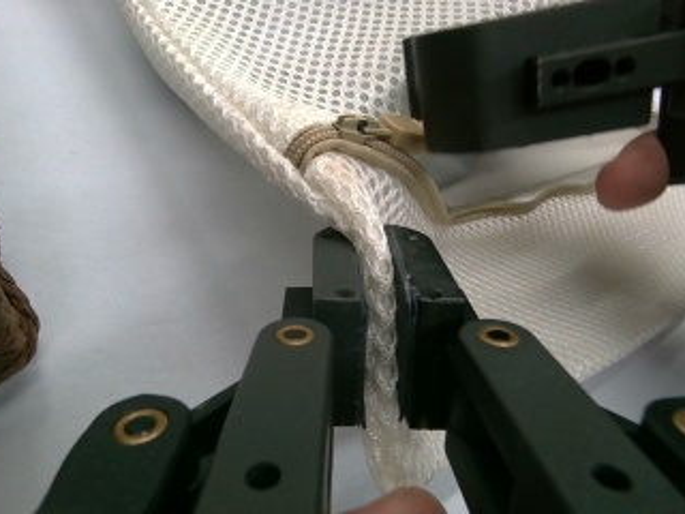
**Question:** Assess if the spot at (88, 73) is at a larger distance from the camera than the spot at (519, 28).
A. No
B. Yes
**Answer:** B.

**Question:** Is the spot at (536, 388) more than 0.03 metres from where the picture was taken?
A. Yes
B. No
**Answer:** A.

**Question:** how far away is the spot at (519, 28) from the spot at (9, 37)
A. 0.178 metres
B. 0.096 metres
C. 0.051 metres
**Answer:** A.

**Question:** At what distance from the camera does the spot at (322, 258) appear?
A. 0.092 metres
B. 0.161 metres
C. 0.282 metres
**Answer:** A.

**Question:** Which is the more distant of the spot at (439, 270) and the spot at (9, 37)?
A. the spot at (9, 37)
B. the spot at (439, 270)
**Answer:** A.

**Question:** Along the viewing direction, how far away is the spot at (658, 48)?
A. 0.056 metres
B. 0.092 metres
C. 0.153 metres
D. 0.254 metres
**Answer:** B.

